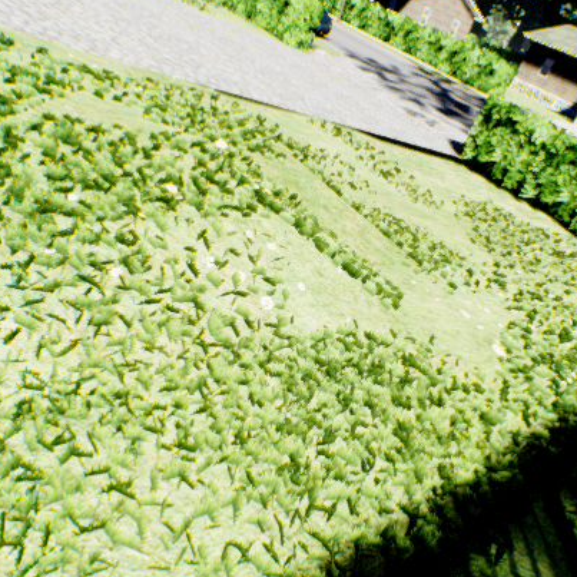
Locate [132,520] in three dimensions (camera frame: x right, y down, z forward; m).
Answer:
(-0.60, 0.91, 1.89)

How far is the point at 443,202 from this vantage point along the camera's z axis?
8.41 metres

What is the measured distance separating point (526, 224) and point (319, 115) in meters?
5.00

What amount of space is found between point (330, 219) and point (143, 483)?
321 centimetres

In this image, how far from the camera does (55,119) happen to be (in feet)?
12.0

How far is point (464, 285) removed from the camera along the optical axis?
5208mm

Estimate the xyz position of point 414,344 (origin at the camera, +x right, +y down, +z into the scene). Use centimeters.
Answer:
(105, 45, 366)

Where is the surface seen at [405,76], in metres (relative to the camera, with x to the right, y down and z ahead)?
(6.32, -11.24, 23.61)

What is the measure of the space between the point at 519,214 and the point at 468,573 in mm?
9617

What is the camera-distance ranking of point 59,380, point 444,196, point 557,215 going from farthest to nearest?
1. point 557,215
2. point 444,196
3. point 59,380

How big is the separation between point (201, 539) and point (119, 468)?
46cm

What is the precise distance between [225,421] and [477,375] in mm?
2223

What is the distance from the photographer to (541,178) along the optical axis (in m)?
10.5

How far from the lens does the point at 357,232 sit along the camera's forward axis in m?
4.79

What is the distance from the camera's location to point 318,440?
251 cm

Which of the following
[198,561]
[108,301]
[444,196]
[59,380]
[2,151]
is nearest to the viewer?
[198,561]

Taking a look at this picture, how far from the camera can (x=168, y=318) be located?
2.65m

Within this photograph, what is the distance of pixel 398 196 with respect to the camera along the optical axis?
7.26 m

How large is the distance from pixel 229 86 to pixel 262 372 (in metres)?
7.14

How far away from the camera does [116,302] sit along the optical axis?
2587mm

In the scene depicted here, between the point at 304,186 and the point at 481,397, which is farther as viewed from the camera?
the point at 304,186

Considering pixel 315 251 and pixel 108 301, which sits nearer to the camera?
pixel 108 301

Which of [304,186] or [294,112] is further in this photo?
[294,112]
